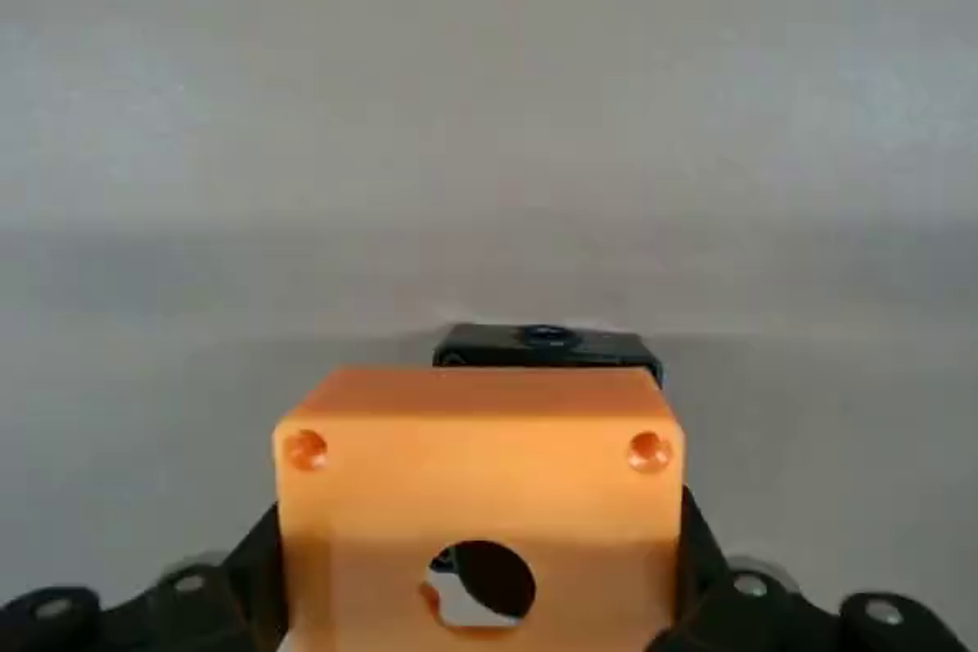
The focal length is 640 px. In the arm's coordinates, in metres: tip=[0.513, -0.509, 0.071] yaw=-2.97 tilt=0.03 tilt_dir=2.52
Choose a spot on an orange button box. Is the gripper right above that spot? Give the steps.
Orange button box: pixel (480, 505)
Going straight down, the gripper lands at: (503, 405)
Error right in the image ≈ 0.000 m
Error up in the image ≈ 0.016 m (measured in the arm's xy plane; from this camera angle, the point appears below the landing spot)
Image right, in the arm's axes = (cos(yaw), sin(yaw)) = (cos(-2.97), sin(-2.97)) = (-0.985, -0.171)
Image up, in the arm's axes = (-sin(yaw), cos(yaw)) = (0.171, -0.985)
Move = error right × image right + error up × image up = 0.000 × (-0.985, -0.171) + 0.016 × (0.171, -0.985) = (0.003, -0.016) m
Target = tip + move = (0.513, -0.509) + (0.003, -0.016) = (0.516, -0.525) m
Length of the move = √(0.003² + (-0.016)²) = 0.016 m
Lined up (within 0.02 m)? 0.016 < 0.02, so yes
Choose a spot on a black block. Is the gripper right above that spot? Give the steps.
Black block: pixel (547, 344)
Going straight down, the gripper lands at: (503, 405)
Error right in the image ≈ 0.015 m
Error up in the image ≈ 0.028 m
Image right, in the arm's axes = (cos(yaw), sin(yaw)) = (cos(-2.97), sin(-2.97)) = (-0.985, -0.171)
Image up, in the arm's axes = (-sin(yaw), cos(yaw)) = (0.171, -0.985)
Move = error right × image right + error up × image up = 0.015 × (-0.985, -0.171) + 0.028 × (0.171, -0.985) = (-0.010, -0.030) m
Target = tip + move = (0.513, -0.509) + (-0.010, -0.030) = (0.503, -0.539) m
Length of the move = √((-0.010)² + (-0.030)²) = 0.032 m
Lined up (within 0.02 m)? 0.032 ≥ 0.02, so no
